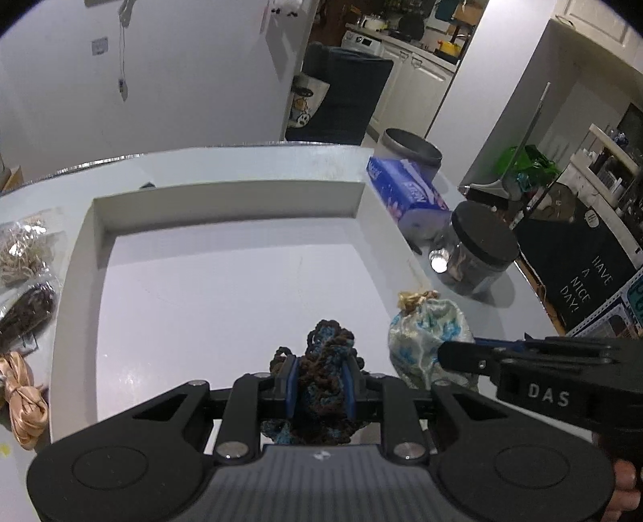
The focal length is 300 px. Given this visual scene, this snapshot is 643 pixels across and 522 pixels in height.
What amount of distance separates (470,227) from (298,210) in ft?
0.655

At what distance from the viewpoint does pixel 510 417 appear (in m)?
0.066

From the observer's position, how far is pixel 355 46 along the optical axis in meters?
1.976

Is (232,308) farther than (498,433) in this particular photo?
Yes

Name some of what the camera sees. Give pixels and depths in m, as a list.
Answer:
- white tray (225, 197): 0.298 m

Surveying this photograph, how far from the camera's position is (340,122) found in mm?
1125

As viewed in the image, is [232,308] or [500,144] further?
[500,144]

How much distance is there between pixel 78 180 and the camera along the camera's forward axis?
1.002 ft

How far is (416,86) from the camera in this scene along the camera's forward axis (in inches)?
62.53

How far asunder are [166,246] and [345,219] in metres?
0.214

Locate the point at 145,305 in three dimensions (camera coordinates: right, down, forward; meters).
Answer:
(-0.159, 0.011, 0.238)

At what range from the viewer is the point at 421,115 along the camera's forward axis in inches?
64.90

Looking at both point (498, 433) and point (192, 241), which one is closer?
point (498, 433)

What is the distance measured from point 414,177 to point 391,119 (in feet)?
6.540

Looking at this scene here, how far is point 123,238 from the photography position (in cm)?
27.0

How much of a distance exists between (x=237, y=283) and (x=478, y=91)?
5.574 ft

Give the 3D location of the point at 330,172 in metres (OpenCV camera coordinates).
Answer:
(0.015, -0.182, 0.426)

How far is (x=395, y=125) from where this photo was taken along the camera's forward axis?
1.917m
